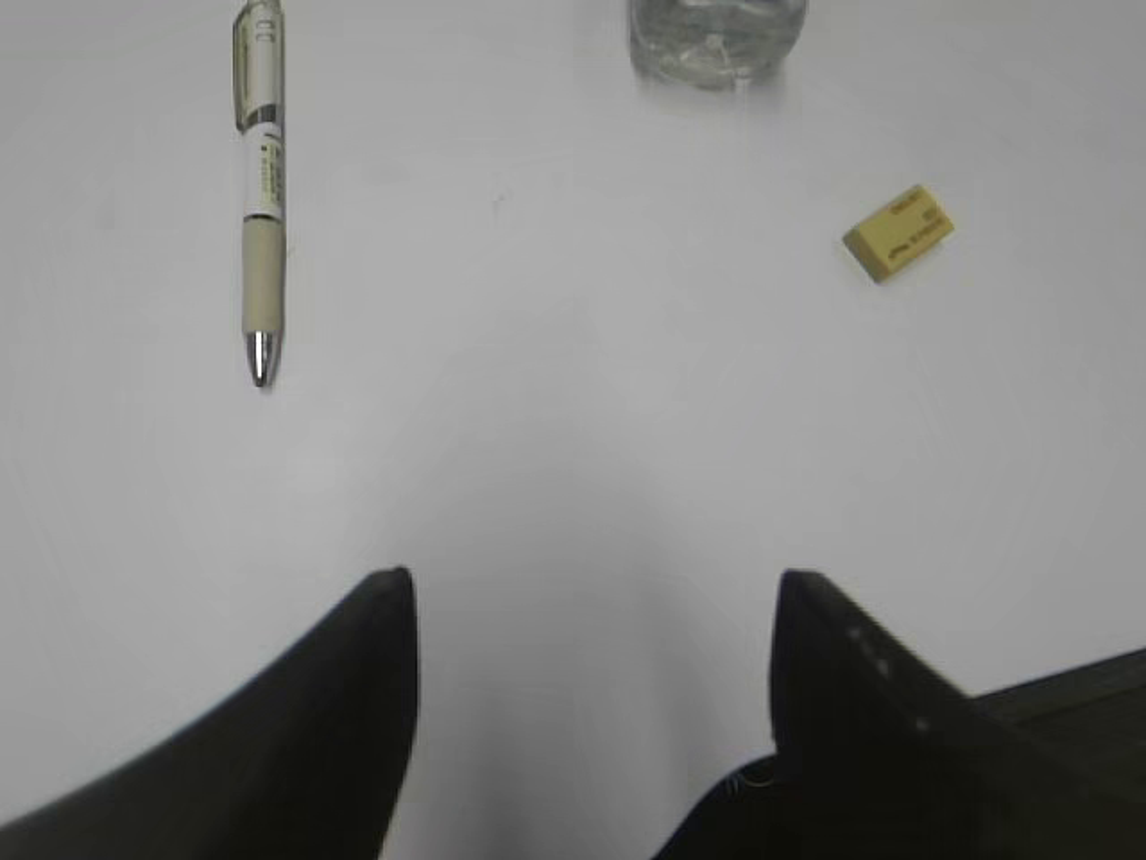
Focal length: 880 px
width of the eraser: 2.2cm
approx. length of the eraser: 3.5cm
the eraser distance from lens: 31.3cm
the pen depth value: 28.6cm
